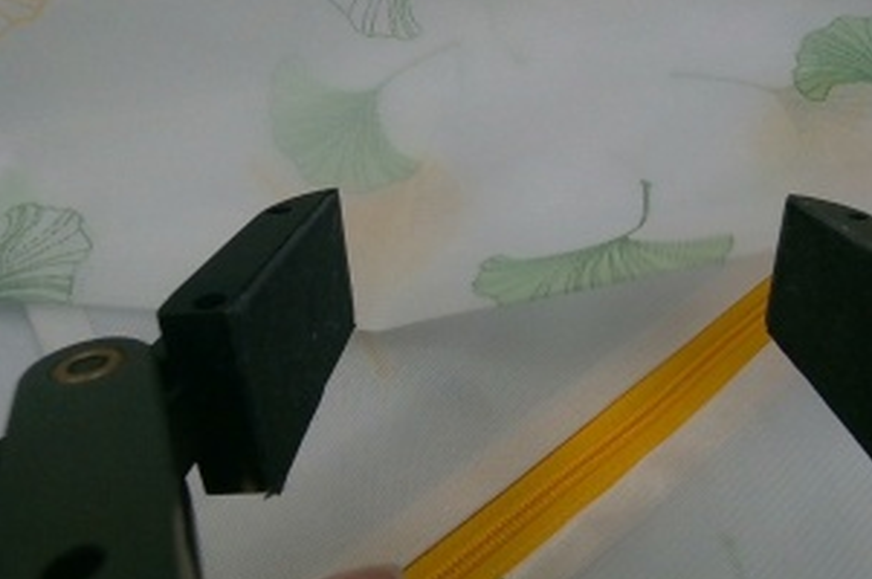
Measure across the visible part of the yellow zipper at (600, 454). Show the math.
Physical size ≈ 1.2 cm
Opposite edges: (580, 429), (620, 479)
Size in the image = √((620 - 580)² + (479 - 429)²) = 64 px
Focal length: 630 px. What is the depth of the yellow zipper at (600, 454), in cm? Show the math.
Depth = focal length × physical size / size in the image = 630 × 1.2 / 64 = 11.8 cm
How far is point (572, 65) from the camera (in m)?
0.186
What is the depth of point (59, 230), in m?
0.151
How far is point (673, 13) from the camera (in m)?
0.199
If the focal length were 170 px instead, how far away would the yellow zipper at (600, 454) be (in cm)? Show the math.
Depth = focal length × physical size / size in the image = 170 × 1.2 / 64 = 3.2 cm
